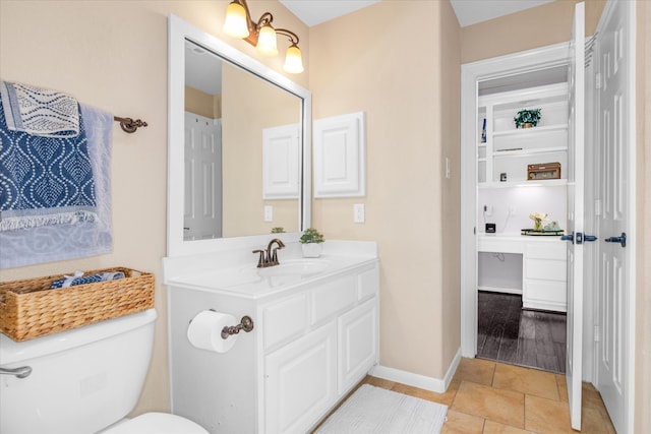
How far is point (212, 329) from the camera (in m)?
1.27
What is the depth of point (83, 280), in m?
1.12
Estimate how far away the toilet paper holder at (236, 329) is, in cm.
127.6
